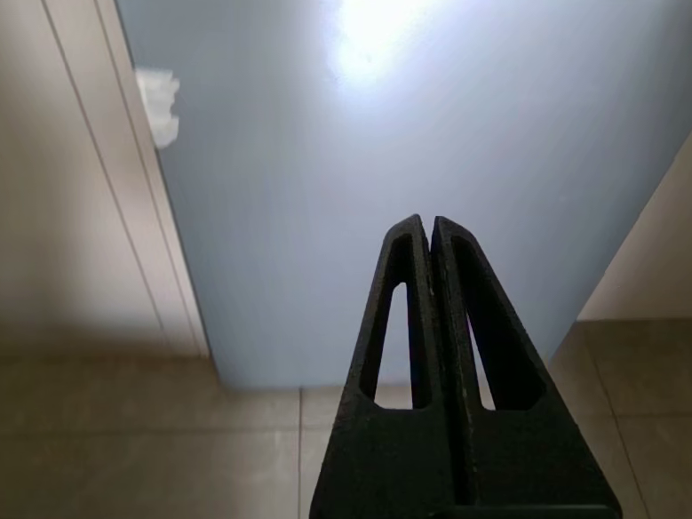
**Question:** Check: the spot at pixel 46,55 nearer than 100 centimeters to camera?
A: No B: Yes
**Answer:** B

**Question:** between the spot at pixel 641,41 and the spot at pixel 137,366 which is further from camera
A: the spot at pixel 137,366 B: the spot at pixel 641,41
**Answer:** A

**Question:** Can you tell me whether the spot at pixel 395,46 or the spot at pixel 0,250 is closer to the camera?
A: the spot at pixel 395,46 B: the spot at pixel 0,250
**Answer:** A

